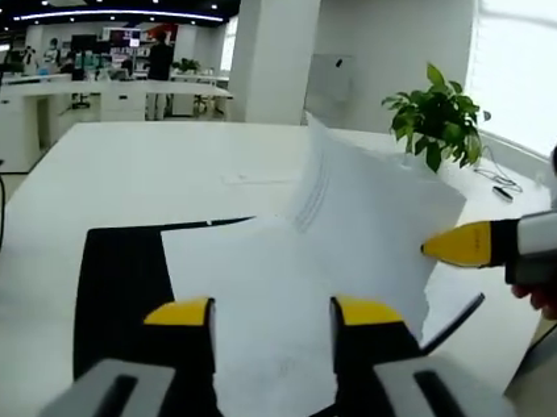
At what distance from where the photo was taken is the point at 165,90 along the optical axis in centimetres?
211.8

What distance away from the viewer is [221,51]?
5724 mm

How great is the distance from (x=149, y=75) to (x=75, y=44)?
2033 mm

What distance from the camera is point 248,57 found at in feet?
8.538

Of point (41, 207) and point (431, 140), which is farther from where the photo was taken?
point (431, 140)

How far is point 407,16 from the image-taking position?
7.476 feet

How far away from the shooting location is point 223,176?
0.581 m

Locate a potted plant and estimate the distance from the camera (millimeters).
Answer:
(441, 121), 772 millimeters

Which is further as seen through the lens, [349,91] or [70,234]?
[349,91]

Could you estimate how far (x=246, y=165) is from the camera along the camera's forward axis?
66.9 cm

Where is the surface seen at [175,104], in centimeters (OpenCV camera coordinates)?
(-183.8, -181.5, 444.3)

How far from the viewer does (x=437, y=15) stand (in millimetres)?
1969

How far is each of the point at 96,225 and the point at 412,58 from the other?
10.139ft

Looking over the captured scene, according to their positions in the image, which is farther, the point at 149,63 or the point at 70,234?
the point at 149,63

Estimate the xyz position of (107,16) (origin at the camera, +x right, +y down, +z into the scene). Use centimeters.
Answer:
(-425.2, -455.7, 459.5)

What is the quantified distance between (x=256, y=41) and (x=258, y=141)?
2156 millimetres

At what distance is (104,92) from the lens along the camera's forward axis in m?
1.779

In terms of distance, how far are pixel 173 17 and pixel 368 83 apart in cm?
531.9

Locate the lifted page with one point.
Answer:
(365, 209)
